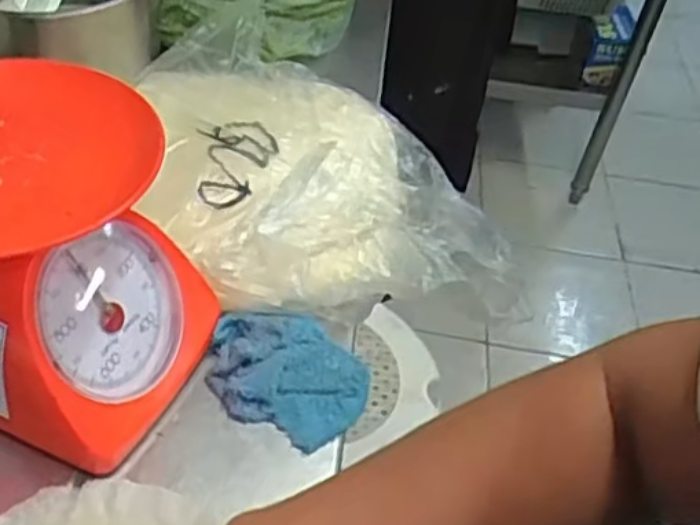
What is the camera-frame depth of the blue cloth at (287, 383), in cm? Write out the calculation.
Edges: (205, 380), (370, 380)
True span parallel to the image plane ~ 10.3 cm
Apparent span = 370 - 205 = 165 px
Focal length ~ 850 px
Depth = focal length * true span / apparent span = 850 * 10.3 / 165 = 53.1 cm
